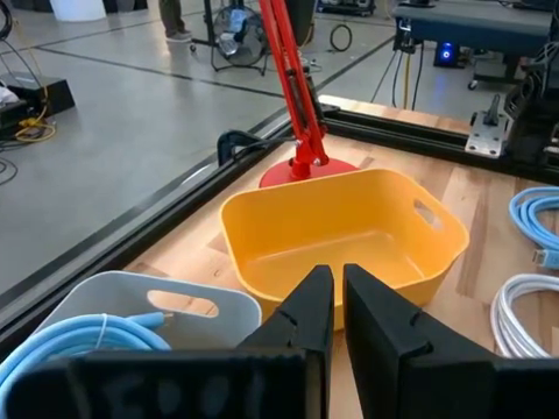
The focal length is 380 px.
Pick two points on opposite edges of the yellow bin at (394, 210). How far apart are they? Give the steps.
Actual span: about 22.9 cm
Edge pixels: (232, 260), (467, 230)
Apparent span = sqrt((467 - 232)^2 + (260 - 230)^2) = 237 px
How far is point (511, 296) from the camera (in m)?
0.371
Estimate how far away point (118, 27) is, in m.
5.131
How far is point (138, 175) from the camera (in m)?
2.282
